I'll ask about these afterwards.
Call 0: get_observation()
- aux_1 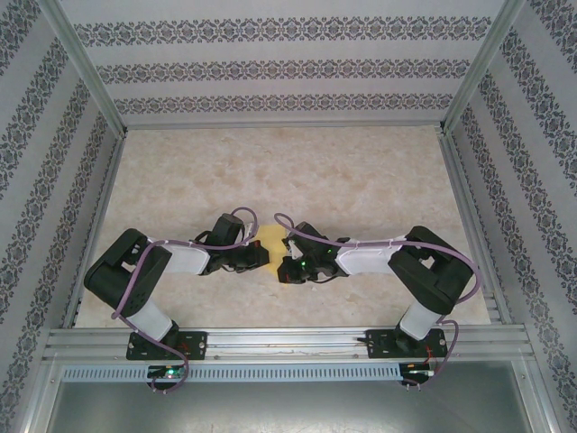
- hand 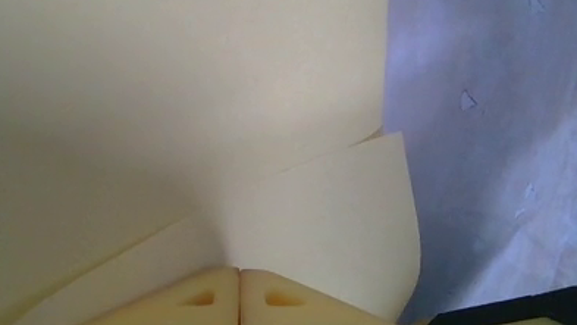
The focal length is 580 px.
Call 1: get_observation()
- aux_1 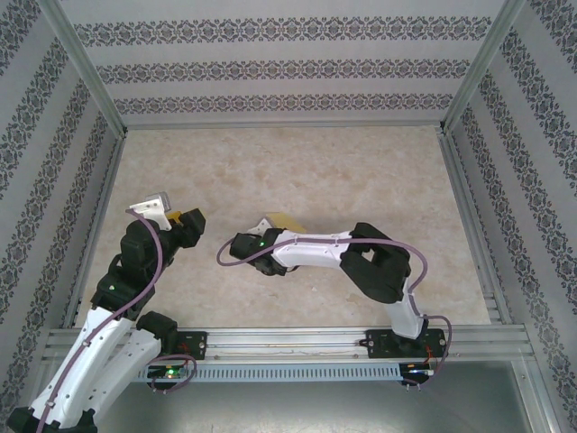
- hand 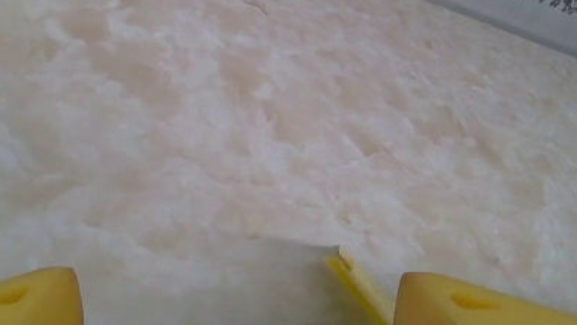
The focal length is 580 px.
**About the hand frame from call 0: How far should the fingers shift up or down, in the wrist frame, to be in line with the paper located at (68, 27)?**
4.9 cm up

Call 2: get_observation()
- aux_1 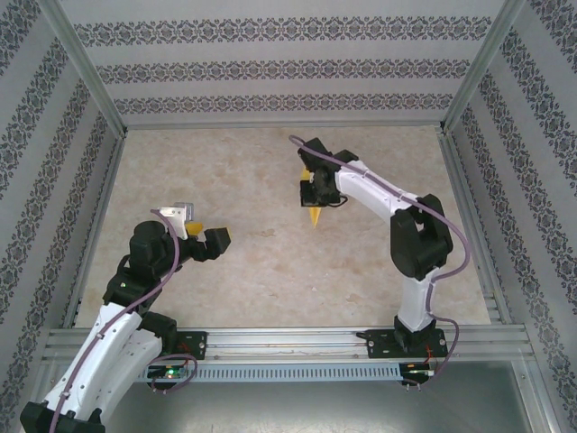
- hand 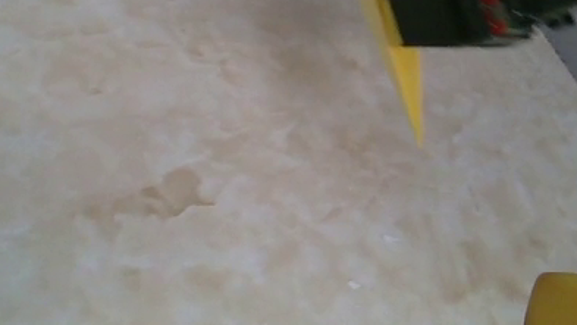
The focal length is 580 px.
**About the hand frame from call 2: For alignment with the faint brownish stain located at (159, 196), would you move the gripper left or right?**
left

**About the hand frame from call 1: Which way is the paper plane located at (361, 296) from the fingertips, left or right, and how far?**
8.6 cm to the right

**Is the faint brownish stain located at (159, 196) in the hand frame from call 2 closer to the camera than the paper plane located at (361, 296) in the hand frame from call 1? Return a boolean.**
true

